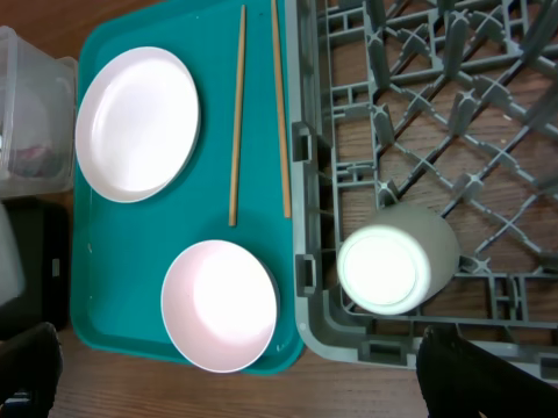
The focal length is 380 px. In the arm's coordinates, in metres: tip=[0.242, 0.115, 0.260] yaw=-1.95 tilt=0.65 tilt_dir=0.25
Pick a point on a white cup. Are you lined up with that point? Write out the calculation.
White cup: at (399, 256)
Spot straight below the gripper: (343, 281)
Offset right in the picture ≈ 0.033 m
Offset up in the picture ≈ 0.016 m
Picture right, in the arm's axes = (cos(yaw), sin(yaw)) = (cos(-1.95), sin(-1.95)) = (-0.370, -0.929)
Picture up, in the arm's axes = (-sin(yaw), cos(yaw)) = (0.929, -0.370)
Move = offset right * picture right + offset up * picture up = 0.033 * (-0.370, -0.929) + 0.016 * (0.929, -0.370) = (0.003, -0.037) m
Target = tip + move = (0.242, 0.115) + (0.003, -0.037) = (0.245, 0.078) m
Distance to move = sqrt(0.003^2 + (-0.037)^2) = 0.037 m
Lined up (within 0.02 m)? 0.037 >= 0.02, so no
